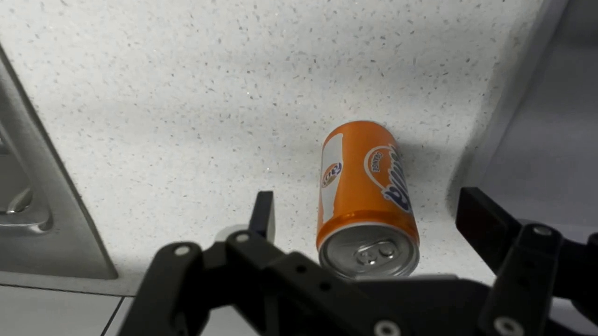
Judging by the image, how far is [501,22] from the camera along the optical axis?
0.204 meters

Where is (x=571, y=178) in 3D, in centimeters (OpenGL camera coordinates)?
(20.8, -1.1, -26.3)

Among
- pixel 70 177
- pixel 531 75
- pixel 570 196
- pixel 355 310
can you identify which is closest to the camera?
pixel 355 310

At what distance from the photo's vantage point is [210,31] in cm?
22.2

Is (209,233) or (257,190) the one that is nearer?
(257,190)

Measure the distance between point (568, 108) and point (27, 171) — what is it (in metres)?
0.439

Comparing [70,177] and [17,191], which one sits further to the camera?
[17,191]

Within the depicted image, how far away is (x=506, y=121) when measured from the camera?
223 millimetres

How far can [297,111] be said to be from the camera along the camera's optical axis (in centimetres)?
25.1

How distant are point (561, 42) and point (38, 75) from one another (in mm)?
354

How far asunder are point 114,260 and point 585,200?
18.19 inches

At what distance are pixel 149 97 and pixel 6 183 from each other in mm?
203

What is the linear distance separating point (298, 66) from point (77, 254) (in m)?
0.334

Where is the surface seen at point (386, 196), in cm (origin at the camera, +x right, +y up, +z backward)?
(4.5, -1.8, -18.4)

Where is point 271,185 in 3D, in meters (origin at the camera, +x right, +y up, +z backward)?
(-0.027, -0.019, -0.297)

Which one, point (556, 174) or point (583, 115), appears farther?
point (556, 174)

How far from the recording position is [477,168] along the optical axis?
248 millimetres

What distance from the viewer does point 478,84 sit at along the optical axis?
22.8 cm

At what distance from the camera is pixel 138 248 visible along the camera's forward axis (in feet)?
1.211

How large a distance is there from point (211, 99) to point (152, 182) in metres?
0.110

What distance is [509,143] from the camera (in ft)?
0.817

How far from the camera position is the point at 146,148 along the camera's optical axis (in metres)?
0.285

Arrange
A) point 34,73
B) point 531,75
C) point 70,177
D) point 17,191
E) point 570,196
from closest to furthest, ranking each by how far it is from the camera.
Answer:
point 531,75
point 34,73
point 570,196
point 70,177
point 17,191
